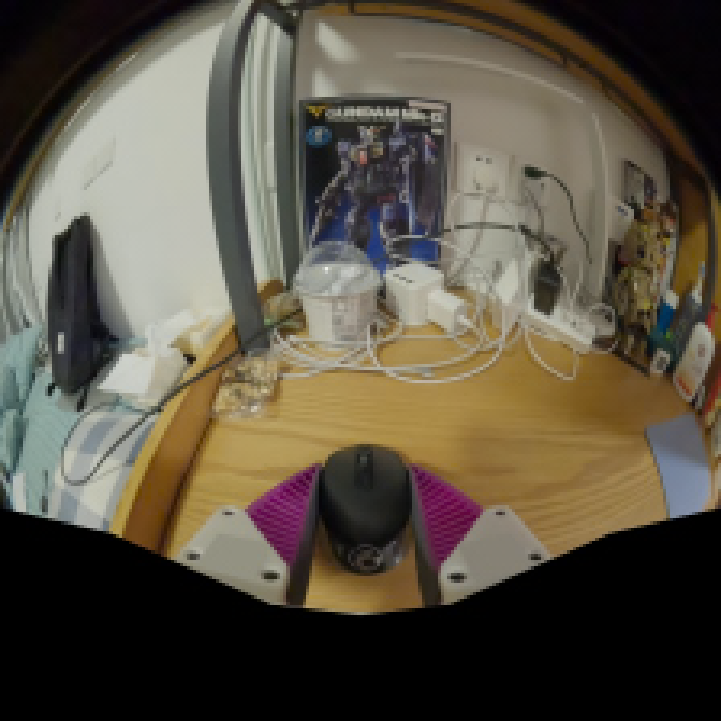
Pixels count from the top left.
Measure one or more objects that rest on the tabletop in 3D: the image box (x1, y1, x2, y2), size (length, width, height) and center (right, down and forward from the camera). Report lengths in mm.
1. clear plastic bag: [212, 348, 280, 418], [77, 62, 25], [-114, 25, 271] mm

